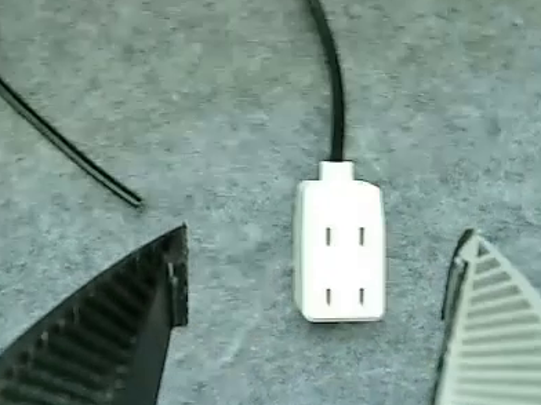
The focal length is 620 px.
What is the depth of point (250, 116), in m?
0.233
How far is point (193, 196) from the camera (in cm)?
23.7
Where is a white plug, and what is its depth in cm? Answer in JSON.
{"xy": [340, 210], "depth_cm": 21.5}
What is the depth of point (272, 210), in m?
0.236
